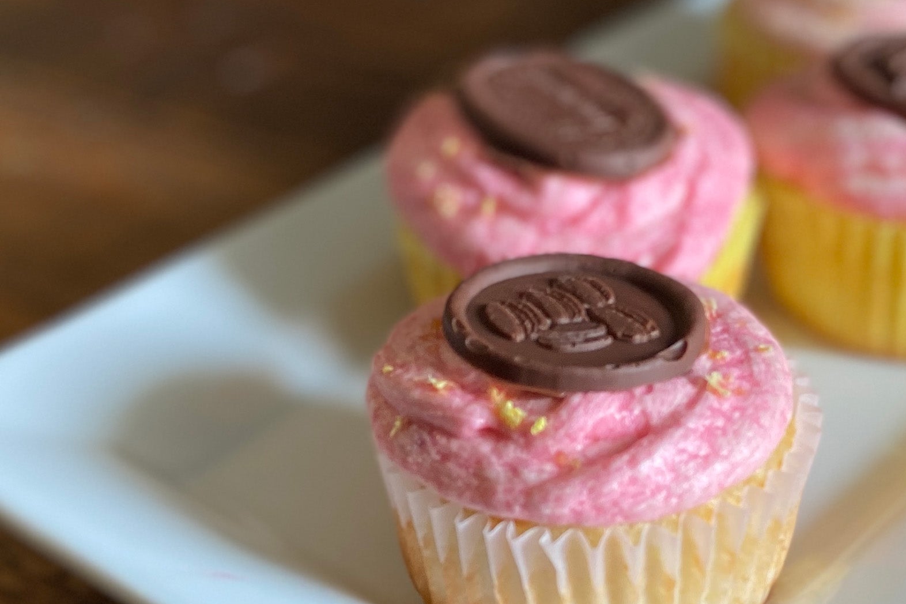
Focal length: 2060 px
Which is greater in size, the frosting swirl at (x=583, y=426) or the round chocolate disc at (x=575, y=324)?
frosting swirl
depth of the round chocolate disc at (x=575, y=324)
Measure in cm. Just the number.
32.2
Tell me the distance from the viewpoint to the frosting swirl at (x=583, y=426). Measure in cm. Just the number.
31.3
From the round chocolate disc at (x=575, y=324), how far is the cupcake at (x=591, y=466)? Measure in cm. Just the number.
2.4
